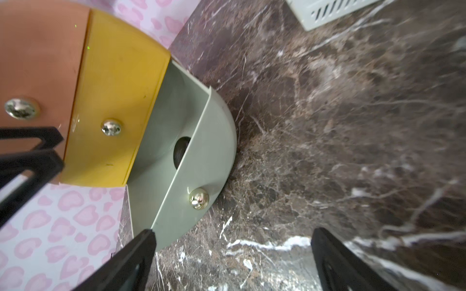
Q: Determine whether the metal knob at (198, 196) is wider than 0.4 inches. True or false?
A: True.
Q: How far away does the metal knob at (198, 196) sit from the point where this was shot?
A: About 7.2 inches.
